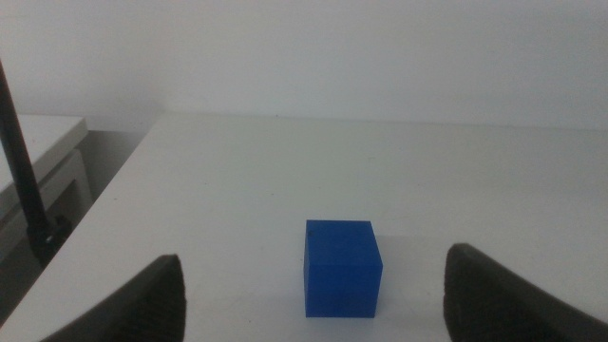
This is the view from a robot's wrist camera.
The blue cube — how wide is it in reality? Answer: 5.3 centimetres
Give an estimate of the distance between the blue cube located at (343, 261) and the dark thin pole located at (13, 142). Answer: 34.6 centimetres
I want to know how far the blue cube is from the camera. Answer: 28.8 centimetres
